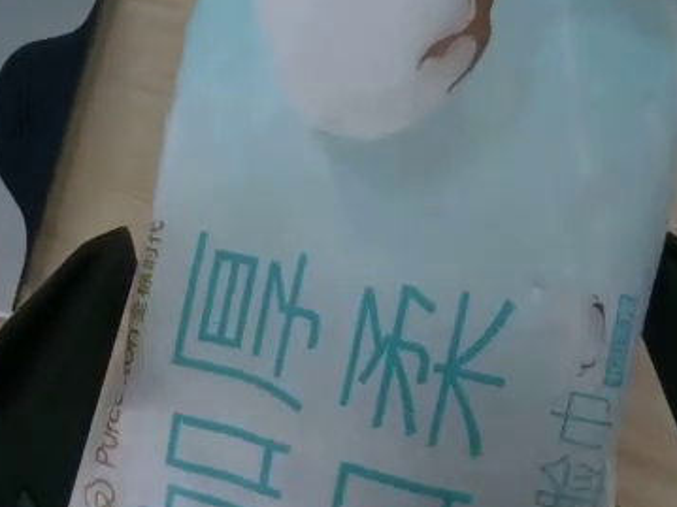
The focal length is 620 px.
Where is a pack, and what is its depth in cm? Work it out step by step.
Position in the image: (391, 496)
Edges: (156, 186), (645, 308)
Apparent size = √((645 − 156)² + (308 − 186)²) = 504 px
True size ≈ 8.5 cm
Depth = focal length × true size ÷ apparent size = 620 × 8.5 ÷ 504 = 10.5 cm
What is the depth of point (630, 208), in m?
0.097
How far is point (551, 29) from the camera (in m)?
0.098
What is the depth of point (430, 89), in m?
0.101
